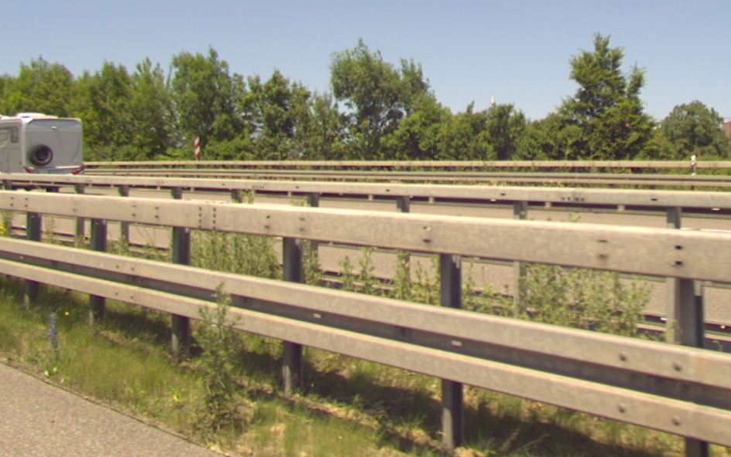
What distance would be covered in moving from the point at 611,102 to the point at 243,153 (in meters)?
22.0

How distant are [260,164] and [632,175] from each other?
1800 cm

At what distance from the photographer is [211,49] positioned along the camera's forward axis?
44.2m

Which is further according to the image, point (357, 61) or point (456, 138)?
point (357, 61)

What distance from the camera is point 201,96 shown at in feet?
143

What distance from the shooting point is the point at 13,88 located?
5810 cm

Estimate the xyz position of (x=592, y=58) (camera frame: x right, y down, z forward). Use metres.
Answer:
(8.29, -6.02, 27.01)

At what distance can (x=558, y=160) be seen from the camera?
28901mm

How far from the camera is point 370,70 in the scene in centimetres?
3391

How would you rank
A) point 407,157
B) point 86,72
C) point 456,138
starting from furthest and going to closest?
point 86,72 > point 407,157 > point 456,138

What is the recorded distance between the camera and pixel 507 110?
94.8 ft

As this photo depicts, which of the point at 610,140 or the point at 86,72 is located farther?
the point at 86,72

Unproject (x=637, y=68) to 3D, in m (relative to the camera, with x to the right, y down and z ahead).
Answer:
(9.98, -5.66, 26.96)

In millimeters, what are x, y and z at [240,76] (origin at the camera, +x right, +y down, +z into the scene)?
(-7183, -8624, 45005)

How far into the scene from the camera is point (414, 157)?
3546cm

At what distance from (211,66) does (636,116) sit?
25.9m

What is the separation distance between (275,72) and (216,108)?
4.43 m

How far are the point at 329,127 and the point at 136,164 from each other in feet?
42.2

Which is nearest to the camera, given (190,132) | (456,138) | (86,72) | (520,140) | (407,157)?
(520,140)

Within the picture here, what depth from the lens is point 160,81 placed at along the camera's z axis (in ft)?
161

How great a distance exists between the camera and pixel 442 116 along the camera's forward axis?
110 feet

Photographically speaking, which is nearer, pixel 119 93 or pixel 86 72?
pixel 119 93

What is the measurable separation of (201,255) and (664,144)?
1863 centimetres
